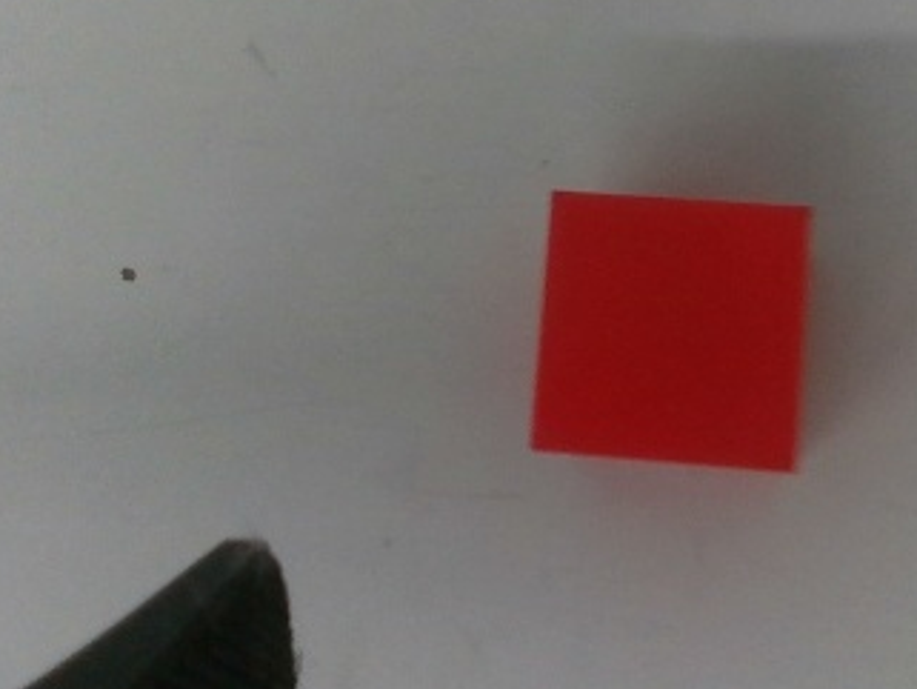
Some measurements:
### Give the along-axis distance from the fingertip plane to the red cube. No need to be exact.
13 centimeters.

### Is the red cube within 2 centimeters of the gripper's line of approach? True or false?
True.

